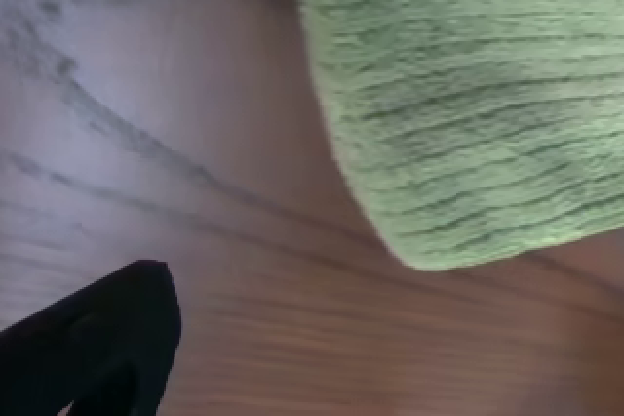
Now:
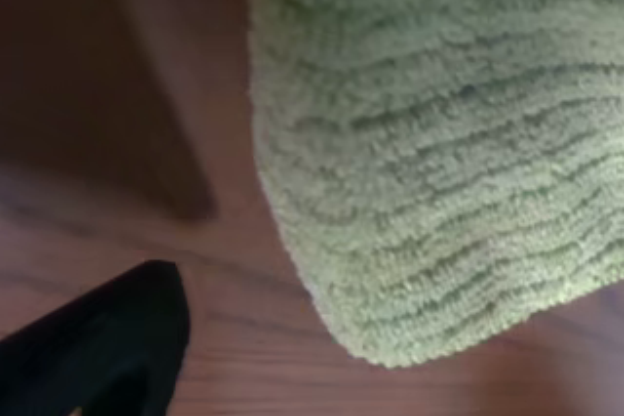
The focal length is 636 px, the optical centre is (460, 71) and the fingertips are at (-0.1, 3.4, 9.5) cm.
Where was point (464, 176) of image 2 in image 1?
[441, 148]
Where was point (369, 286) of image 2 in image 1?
[395, 210]
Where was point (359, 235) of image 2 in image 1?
[381, 178]
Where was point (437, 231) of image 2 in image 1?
[431, 181]
